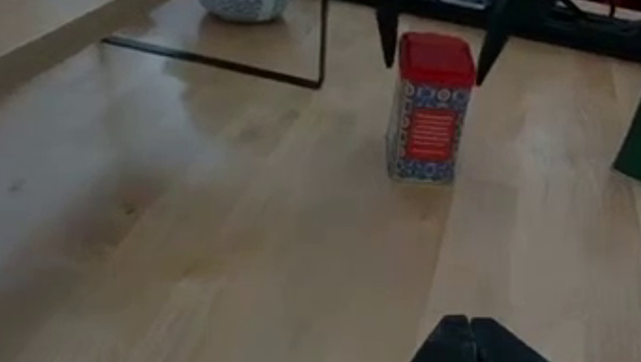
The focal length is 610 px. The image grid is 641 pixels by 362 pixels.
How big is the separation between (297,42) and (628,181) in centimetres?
32.5

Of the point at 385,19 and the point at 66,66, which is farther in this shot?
the point at 66,66

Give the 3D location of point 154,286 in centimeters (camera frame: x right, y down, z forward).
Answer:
(-8.5, 5.6, 33.1)

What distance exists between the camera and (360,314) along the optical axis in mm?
317

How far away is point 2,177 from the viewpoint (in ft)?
1.322

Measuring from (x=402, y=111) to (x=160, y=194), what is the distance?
159 millimetres

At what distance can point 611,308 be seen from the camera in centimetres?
32.4

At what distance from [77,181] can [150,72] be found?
15.3cm

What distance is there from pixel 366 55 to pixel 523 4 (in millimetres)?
243

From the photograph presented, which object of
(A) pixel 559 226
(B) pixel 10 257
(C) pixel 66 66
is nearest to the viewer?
(B) pixel 10 257

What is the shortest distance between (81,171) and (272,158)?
0.119 meters

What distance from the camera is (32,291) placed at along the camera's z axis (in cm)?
32.5

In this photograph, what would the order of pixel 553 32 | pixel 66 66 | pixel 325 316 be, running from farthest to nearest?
pixel 553 32 > pixel 66 66 > pixel 325 316

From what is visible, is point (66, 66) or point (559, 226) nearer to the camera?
point (559, 226)

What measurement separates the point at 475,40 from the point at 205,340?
45.7 cm

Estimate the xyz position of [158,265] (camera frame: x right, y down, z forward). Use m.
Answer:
(-0.086, 0.047, 0.344)

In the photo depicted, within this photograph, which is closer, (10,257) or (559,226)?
(10,257)

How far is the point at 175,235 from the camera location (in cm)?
36.4

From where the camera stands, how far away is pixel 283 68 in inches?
21.54

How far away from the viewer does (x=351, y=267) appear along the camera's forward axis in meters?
0.347

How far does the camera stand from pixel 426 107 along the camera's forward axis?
0.383 metres

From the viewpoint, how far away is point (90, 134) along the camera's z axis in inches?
17.62

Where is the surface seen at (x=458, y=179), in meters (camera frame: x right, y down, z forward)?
(0.098, -0.002, 0.423)
